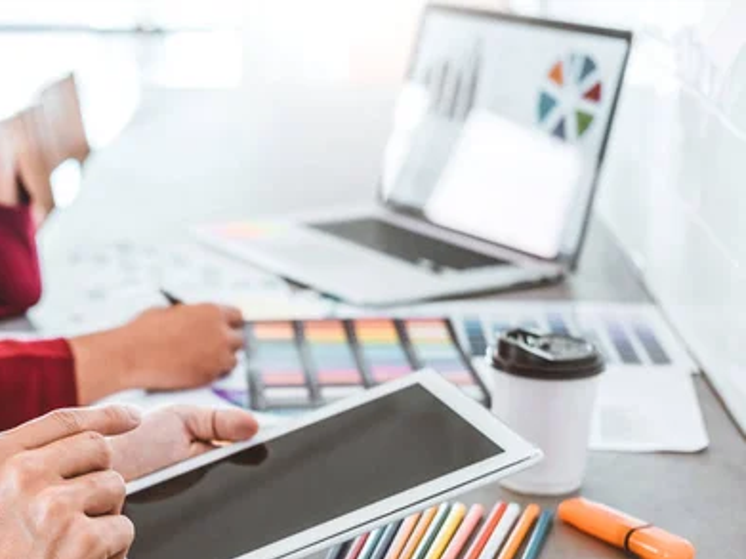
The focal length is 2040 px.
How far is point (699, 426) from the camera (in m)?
1.396
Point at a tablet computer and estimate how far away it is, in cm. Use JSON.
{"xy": [306, 489], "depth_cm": 118.2}
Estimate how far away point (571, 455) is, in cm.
128.3
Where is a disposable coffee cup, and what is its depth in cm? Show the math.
Position in the image: (548, 405)
Opposite edges: (540, 334), (558, 495)
Apparent span = sqrt((558 - 540)^2 + (495 - 334)^2) = 162 px
Real span: about 10.1 cm
Distance from the camera = focal length * real span / apparent span = 2040 * 10.1 / 162 = 127.2 cm
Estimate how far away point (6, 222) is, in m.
1.794
